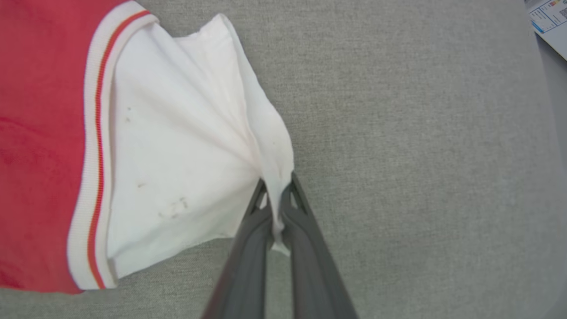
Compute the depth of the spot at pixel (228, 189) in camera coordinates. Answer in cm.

Approximately 12.3 cm.

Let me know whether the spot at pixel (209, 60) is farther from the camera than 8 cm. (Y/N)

Y

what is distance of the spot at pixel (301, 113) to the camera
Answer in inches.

Approximately 5.9 in.

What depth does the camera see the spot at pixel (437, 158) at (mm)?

That's 166 mm.

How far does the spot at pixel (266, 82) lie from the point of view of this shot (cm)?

14.8 cm from the camera.

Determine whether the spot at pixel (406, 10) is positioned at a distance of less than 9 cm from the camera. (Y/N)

N

